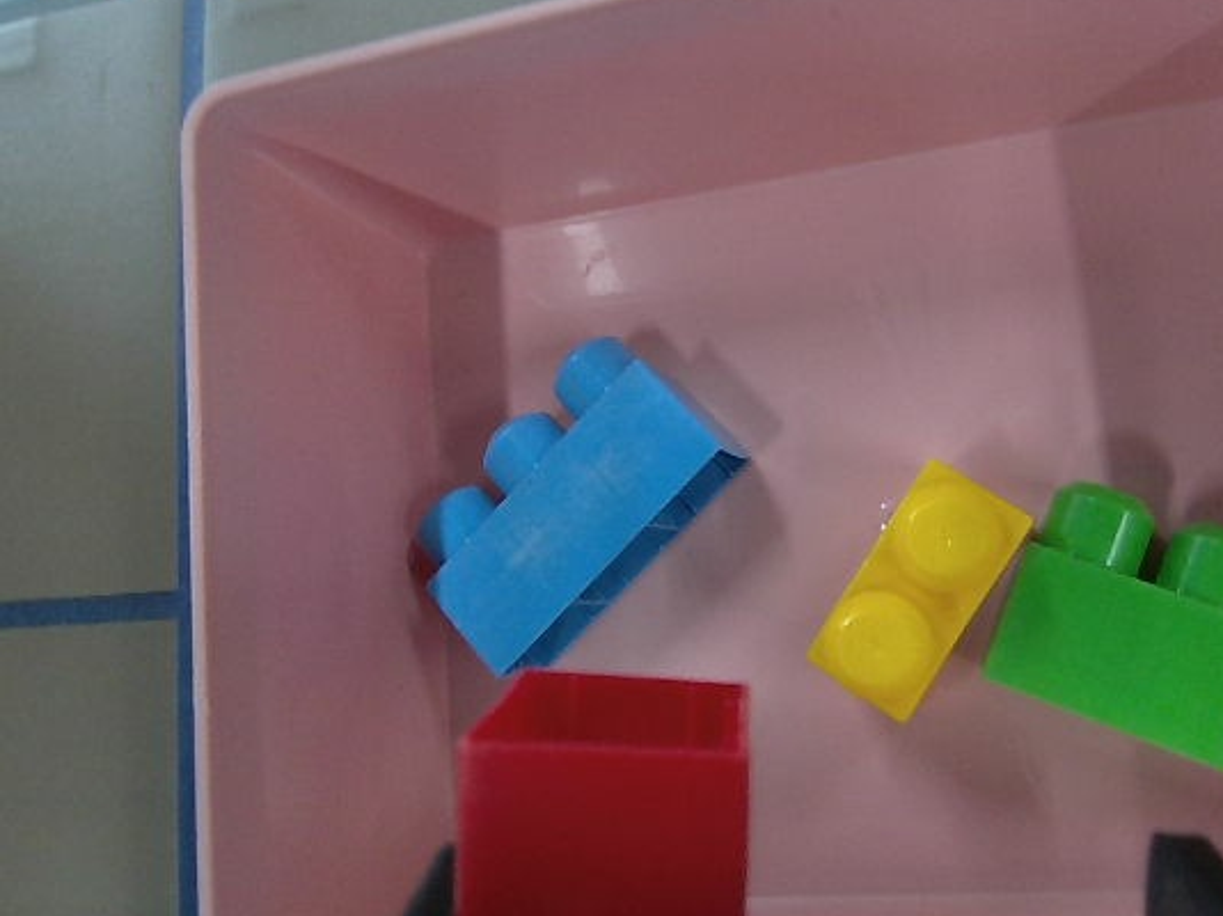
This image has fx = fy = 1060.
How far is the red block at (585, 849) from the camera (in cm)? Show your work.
Physical size ≈ 3.2 cm
Endpoints: (456, 849), (747, 849)
Apparent size = 747 - 456 = 291 px
Distance from the camera = focal length × physical size / apparent size = 1060 × 3.2 / 291 = 11.7 cm
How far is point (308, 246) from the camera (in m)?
0.29
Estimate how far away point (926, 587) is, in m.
0.27
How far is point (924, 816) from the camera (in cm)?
30.8
